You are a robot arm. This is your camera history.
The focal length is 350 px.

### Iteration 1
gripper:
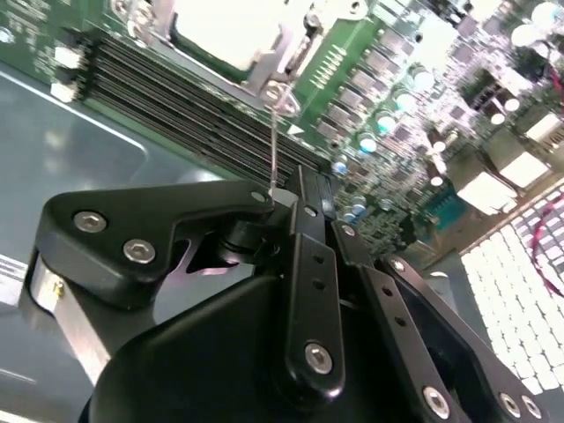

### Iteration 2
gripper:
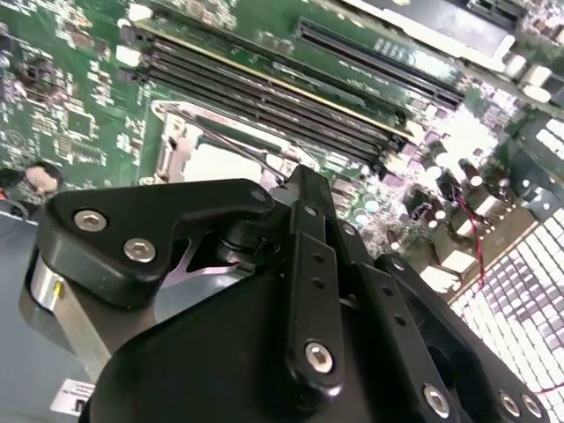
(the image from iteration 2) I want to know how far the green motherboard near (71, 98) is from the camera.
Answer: around 199 mm
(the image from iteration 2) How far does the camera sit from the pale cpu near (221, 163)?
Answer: around 208 mm
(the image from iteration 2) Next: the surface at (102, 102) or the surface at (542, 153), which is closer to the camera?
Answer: the surface at (542, 153)
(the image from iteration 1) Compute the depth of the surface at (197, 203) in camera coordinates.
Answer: around 94 mm
